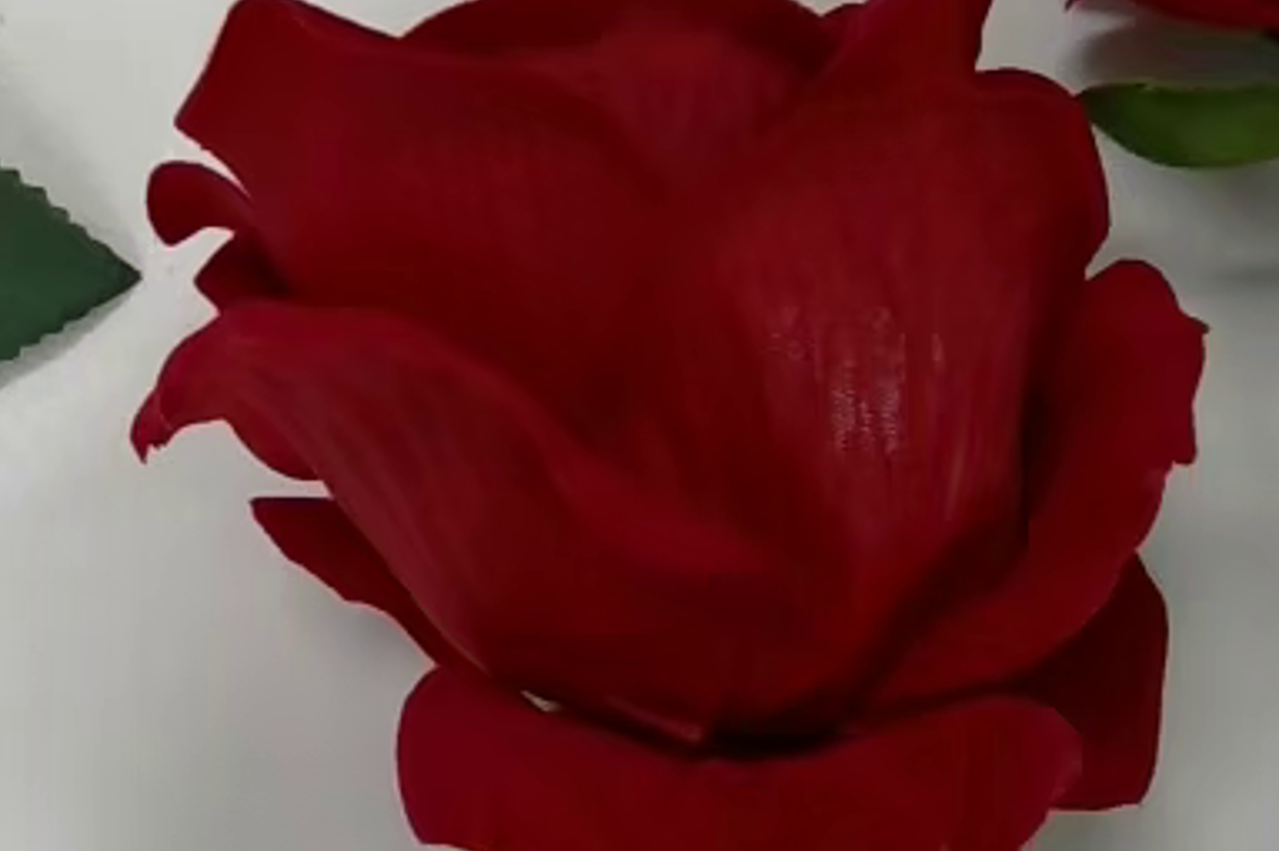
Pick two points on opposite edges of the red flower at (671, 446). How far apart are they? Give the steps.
Actual size ≈ 6.4 cm
Edges: (328, 487), (1194, 386)
Size in pixels = √((1194 − 328)² + (487 − 386)²) = 872 px
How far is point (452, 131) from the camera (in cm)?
8.7
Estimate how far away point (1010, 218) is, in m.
0.091
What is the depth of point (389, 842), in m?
0.145
